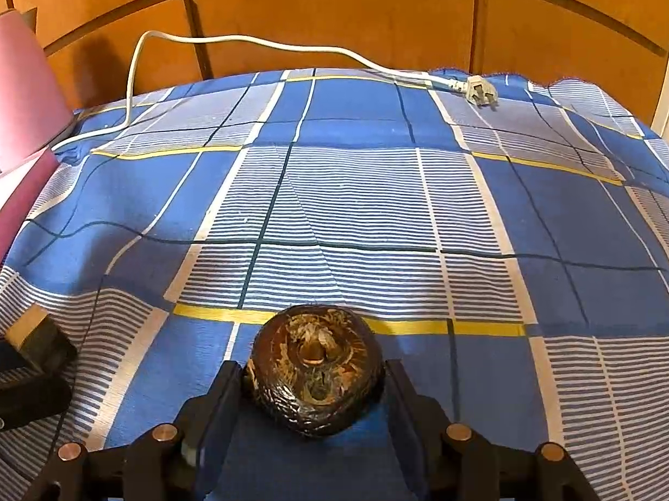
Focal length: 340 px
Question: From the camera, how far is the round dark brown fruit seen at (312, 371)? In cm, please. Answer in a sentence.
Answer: The camera sees the round dark brown fruit seen at (312, 371) at a depth of 10.1 centimeters.

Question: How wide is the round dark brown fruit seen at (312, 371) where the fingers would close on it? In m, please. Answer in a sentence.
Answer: The round dark brown fruit seen at (312, 371) is roughly 0.044 meters across.

